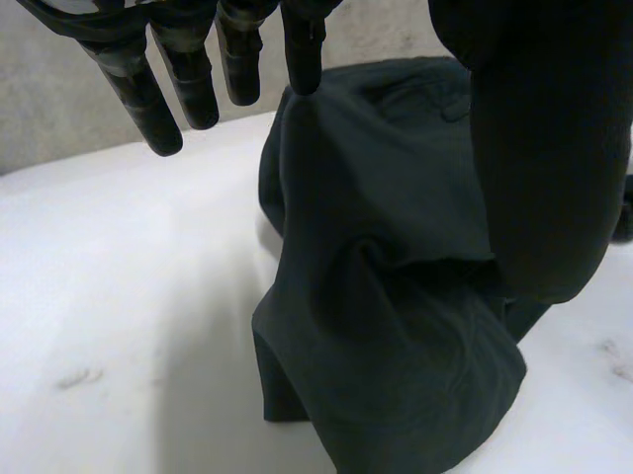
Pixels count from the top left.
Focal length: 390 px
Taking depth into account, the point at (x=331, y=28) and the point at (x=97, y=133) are 458 millimeters apart.
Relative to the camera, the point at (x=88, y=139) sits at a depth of 676 millimeters.
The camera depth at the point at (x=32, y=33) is 586 millimeters.
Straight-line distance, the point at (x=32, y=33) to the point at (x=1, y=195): 255 millimeters.
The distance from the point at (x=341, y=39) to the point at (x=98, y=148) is 483 millimeters.
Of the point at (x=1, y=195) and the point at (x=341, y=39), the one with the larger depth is the point at (x=341, y=39).
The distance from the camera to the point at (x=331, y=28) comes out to 700 millimeters.
